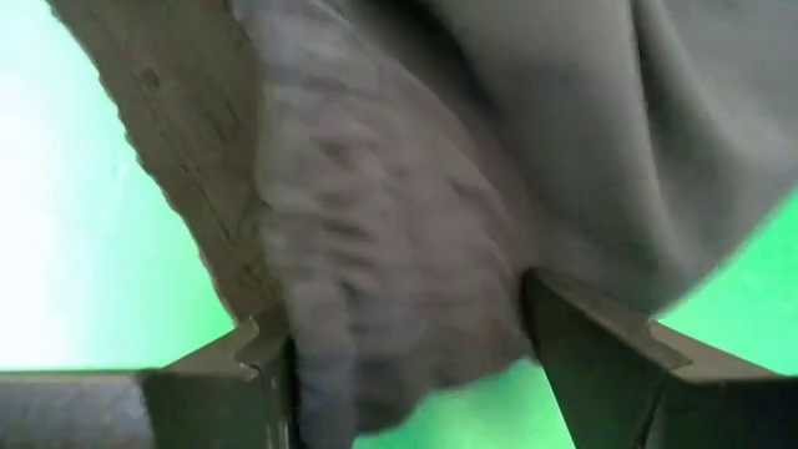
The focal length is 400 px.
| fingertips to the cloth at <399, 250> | 0.8in |
